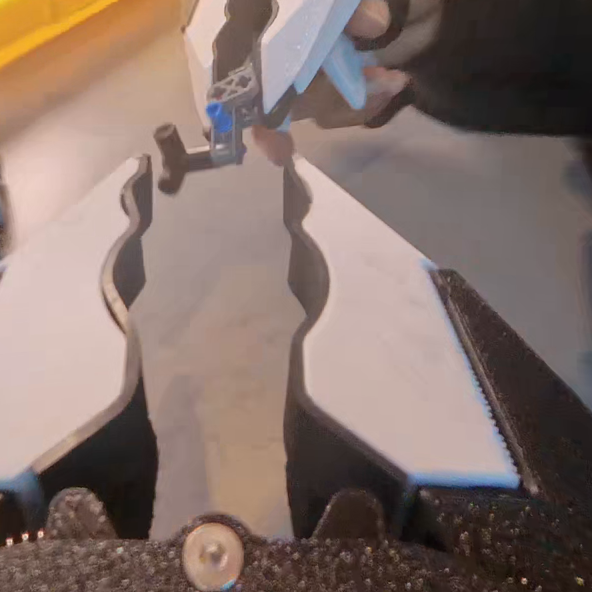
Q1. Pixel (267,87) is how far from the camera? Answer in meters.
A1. 0.155 m from the camera.

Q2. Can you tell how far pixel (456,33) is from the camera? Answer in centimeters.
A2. About 30.6 cm.

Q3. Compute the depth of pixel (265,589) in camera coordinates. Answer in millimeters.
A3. About 55 mm.

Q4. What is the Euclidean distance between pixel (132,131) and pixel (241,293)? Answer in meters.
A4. About 0.121 m.

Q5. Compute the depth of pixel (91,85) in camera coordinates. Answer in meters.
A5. It's 0.297 m away.

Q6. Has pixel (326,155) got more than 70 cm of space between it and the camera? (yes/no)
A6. no

